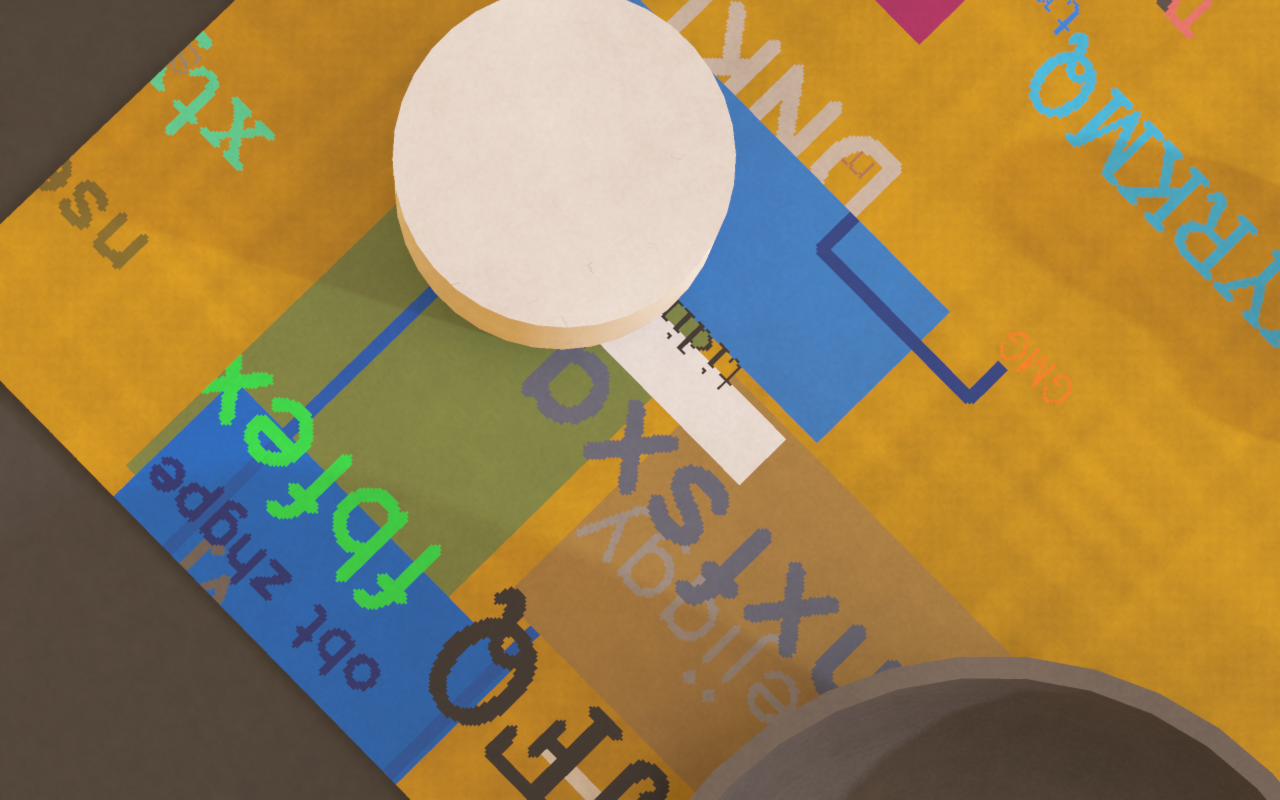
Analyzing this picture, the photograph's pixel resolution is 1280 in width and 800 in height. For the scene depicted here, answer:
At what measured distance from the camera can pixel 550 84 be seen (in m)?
0.640

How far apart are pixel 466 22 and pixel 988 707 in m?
0.122

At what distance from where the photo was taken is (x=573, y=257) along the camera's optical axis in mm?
638

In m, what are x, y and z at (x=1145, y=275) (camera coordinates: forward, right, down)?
(0.669, 0.075, -0.018)

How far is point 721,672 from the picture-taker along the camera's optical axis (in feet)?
2.165

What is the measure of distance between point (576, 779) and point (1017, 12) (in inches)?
5.17

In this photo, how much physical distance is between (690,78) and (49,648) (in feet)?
0.410

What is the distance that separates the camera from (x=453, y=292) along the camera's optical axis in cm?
64.3

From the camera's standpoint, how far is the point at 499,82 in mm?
640

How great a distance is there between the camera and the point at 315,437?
661 mm

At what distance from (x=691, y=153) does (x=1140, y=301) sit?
7.5cm

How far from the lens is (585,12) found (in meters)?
0.641

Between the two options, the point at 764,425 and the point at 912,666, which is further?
the point at 764,425

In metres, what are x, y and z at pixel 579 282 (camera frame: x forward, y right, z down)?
(0.637, -0.009, -0.017)

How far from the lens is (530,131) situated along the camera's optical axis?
639 millimetres

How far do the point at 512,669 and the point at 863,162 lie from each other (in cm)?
9.1

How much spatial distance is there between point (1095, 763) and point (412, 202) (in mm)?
126

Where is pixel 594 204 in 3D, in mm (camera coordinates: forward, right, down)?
(638, -6, -28)

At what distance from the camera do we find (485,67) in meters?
0.640
